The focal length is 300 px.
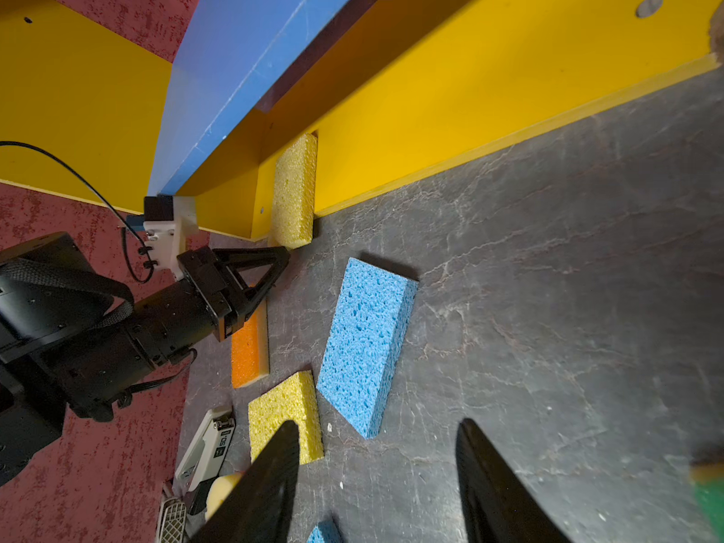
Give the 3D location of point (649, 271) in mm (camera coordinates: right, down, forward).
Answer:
(135, 0, 139)

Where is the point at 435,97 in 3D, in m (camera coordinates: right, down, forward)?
(0.058, -0.127, 0.234)

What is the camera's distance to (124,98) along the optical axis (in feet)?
1.26

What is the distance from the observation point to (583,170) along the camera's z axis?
0.537 feet

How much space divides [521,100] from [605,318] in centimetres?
12.8

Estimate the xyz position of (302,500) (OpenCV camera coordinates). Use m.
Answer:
(-0.058, 0.208, 0.303)

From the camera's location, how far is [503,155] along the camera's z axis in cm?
20.0

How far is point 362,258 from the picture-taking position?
0.956ft

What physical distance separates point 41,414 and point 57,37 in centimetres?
38.0

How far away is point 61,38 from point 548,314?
0.55m

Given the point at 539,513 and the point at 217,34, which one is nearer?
the point at 539,513

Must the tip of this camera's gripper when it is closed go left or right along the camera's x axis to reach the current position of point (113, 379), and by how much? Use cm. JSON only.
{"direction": "left", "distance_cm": 19.7}

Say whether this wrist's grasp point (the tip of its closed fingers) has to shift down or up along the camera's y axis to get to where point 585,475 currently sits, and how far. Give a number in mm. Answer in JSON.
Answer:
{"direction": "down", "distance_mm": 43}

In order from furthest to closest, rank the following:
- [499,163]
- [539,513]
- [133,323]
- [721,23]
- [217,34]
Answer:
[133,323]
[217,34]
[499,163]
[721,23]
[539,513]

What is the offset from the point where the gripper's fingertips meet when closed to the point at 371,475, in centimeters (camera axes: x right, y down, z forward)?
(0.4, 10.2, 14.8)

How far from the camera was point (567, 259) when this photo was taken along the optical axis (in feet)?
0.54

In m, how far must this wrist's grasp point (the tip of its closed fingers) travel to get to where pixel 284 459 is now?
0.03

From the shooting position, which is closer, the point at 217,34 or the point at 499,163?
the point at 499,163

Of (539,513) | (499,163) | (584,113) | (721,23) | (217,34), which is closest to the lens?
(539,513)

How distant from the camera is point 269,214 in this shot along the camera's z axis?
0.43 m

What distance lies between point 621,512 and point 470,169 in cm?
19.3

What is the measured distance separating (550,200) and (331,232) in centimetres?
21.7

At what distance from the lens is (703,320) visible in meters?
0.12

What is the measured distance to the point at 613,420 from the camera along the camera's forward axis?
0.14 m

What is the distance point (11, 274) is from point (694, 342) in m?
0.37

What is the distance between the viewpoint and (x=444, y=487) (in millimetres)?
198

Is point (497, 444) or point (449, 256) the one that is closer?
point (497, 444)
